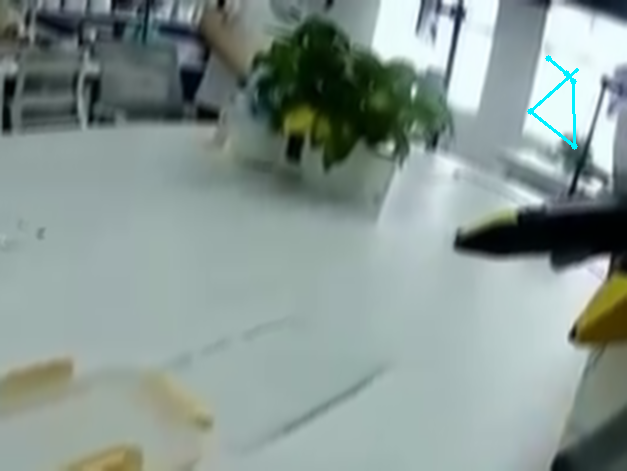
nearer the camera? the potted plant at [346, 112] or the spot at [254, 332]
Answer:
spot at [254, 332]
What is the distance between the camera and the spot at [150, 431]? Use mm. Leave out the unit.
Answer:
309
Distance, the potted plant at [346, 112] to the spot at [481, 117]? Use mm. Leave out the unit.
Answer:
5450
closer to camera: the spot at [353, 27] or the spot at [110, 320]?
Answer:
spot at [110, 320]
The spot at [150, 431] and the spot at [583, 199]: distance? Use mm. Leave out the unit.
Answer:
342
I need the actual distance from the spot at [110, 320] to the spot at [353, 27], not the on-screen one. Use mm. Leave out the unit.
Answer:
6931
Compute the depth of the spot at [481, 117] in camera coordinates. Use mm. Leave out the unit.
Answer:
5792
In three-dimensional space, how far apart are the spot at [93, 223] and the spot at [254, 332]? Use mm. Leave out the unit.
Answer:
294
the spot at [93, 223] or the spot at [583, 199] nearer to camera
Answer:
spot at [583, 199]
